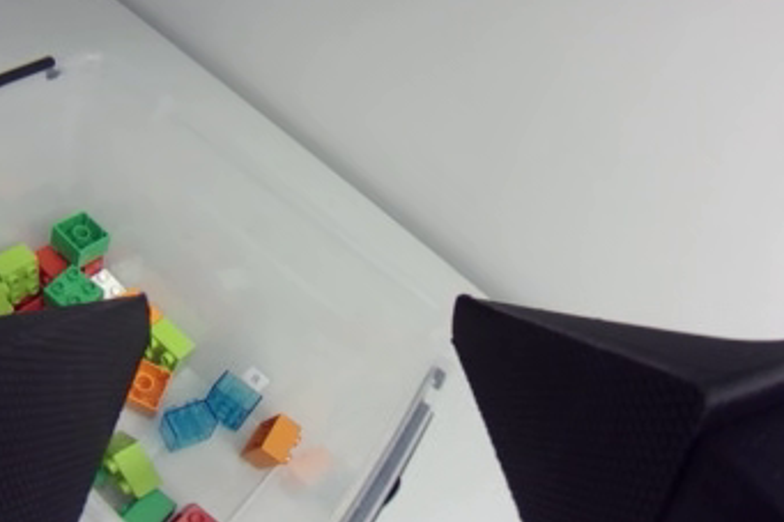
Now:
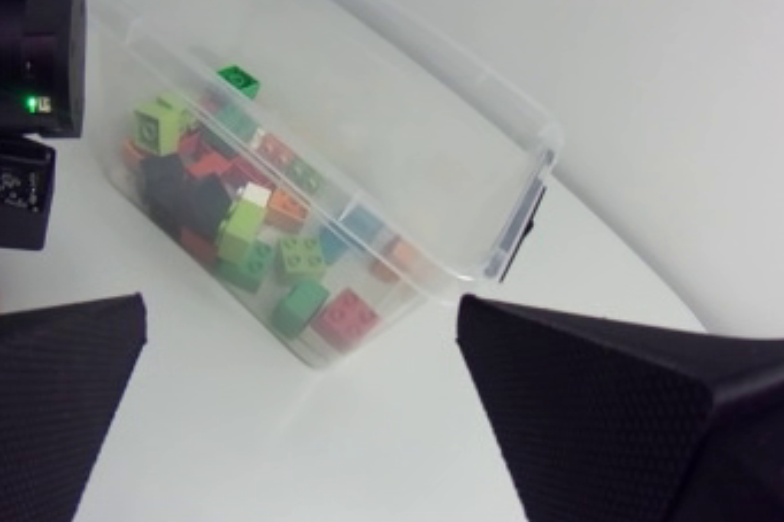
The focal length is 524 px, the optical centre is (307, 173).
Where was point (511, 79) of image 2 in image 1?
[439, 181]
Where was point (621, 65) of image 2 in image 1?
[569, 164]
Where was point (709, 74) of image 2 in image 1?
[675, 171]
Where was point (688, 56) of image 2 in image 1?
[650, 151]
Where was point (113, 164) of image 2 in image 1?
out of view
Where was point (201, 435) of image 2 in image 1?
out of view
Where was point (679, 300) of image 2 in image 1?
hidden
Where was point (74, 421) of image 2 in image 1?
on the gripper
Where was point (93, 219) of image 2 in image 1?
out of view
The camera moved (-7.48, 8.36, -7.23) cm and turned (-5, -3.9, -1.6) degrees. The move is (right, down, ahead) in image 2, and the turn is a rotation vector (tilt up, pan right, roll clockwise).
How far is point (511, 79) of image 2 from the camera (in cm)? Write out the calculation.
In image 1: (439, 181)
Lens distortion: too large to triangulate
Depth by eye: about 61.5 cm
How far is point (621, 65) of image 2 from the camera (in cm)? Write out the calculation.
In image 1: (569, 164)
Lens distortion: too large to triangulate
Depth by eye: about 51.4 cm
